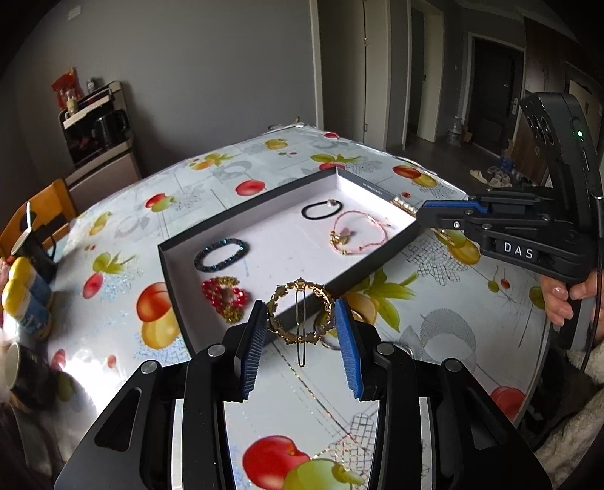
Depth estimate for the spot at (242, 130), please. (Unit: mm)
1355 mm

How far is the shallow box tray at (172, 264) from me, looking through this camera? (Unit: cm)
27 cm

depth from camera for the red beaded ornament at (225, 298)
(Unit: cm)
24 cm

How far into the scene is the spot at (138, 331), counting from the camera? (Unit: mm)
211 mm

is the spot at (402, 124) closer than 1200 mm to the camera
No

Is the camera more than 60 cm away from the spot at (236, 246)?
No

